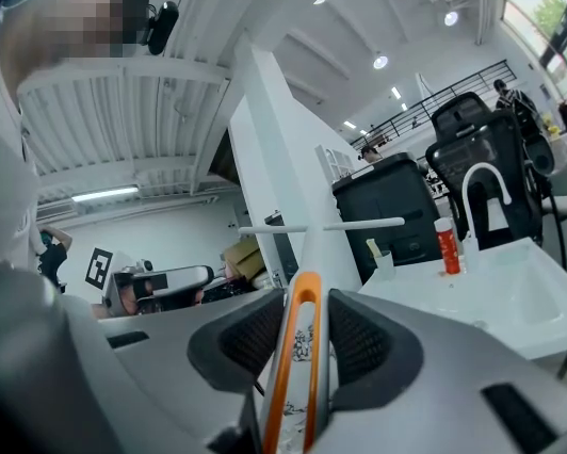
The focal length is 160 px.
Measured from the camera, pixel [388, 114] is 4.10 m away.
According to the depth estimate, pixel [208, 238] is 3.88 m from the camera.
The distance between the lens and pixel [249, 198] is 1.71 m.
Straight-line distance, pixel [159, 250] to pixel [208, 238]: 1.17 m.
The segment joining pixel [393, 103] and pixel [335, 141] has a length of 3.83 m.
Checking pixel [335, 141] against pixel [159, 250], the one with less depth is pixel [335, 141].
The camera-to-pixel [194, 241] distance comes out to 3.69 m.
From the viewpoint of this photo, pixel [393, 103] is 3.77 m away.
